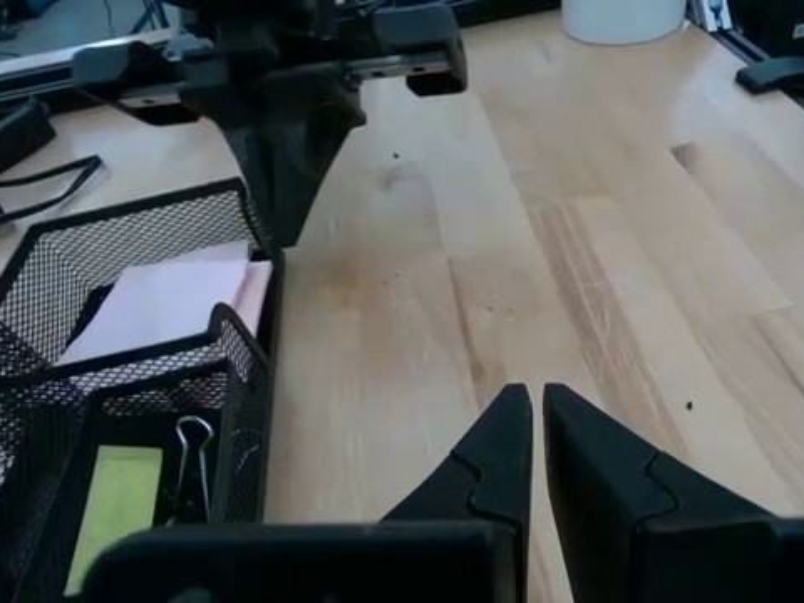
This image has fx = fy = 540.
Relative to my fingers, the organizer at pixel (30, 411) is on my left.
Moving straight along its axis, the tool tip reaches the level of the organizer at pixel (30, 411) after 3.0 inches.
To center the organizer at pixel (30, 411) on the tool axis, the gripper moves 7.0 inches to the left and 1.9 inches down.
